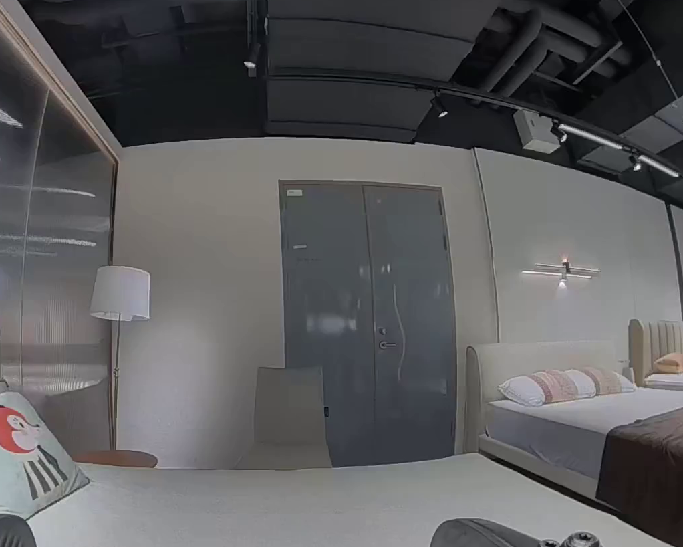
what depth is the spot at pixel (136, 114) at
Use metres. Round it. Reply in plain English.
Answer:
The z-distance from the camera to the spot at pixel (136, 114) is 3.1 meters.
The spot at pixel (55, 89) is how far from the spot at pixel (136, 114), in metres? Round it. Reply in plain English.
Answer:
Measured in 3D, the distance from the spot at pixel (136, 114) to the spot at pixel (55, 89) is 1.3 meters.
Depth reading at the spot at pixel (432, 47), in metres? Round it. Reply in plain English.
Answer:
In camera coordinates, the spot at pixel (432, 47) has a depth of 2.3 meters.
What's the range from the camera to the spot at pixel (393, 243), in metres? Round it. Reply in plain English.
Answer:
From the lens, the spot at pixel (393, 243) is about 3.2 meters away.
Find the distance between the spot at pixel (85, 400) and the camera. Use metres. Round it. Reply in plain English.
Answer:
The camera is separated from the spot at pixel (85, 400) by 1.9 meters.
